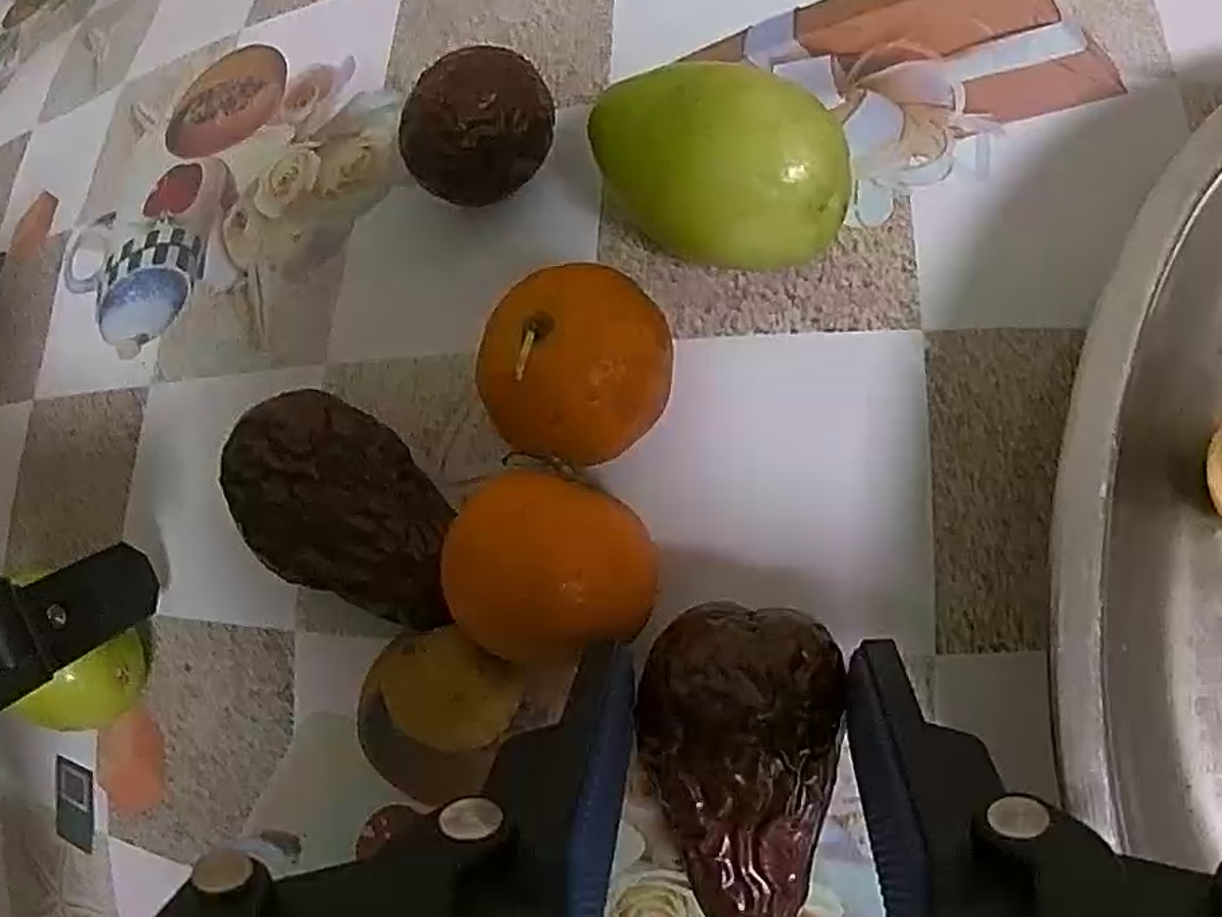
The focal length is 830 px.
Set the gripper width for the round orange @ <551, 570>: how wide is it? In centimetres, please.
Approximately 3.6 centimeters.
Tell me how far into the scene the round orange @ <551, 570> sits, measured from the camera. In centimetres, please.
It's roughly 12.4 centimeters from the lens.
